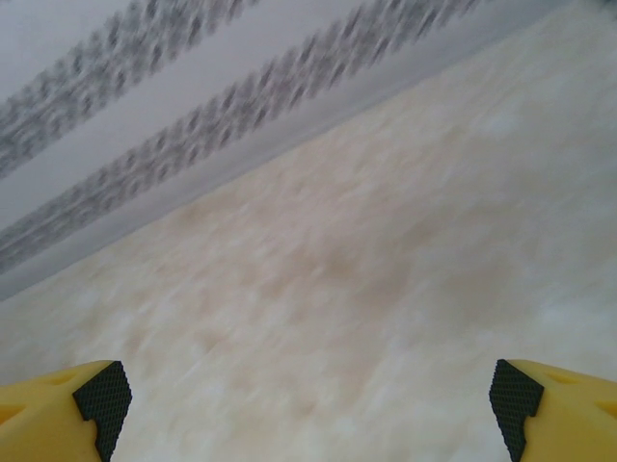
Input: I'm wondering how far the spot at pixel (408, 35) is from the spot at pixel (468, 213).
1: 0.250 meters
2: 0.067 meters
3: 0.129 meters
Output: 1
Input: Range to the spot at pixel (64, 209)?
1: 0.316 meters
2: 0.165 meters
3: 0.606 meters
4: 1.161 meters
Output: 3
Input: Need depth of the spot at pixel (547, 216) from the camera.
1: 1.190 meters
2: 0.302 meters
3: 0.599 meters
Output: 2
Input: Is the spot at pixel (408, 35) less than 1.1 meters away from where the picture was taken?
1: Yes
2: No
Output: 1
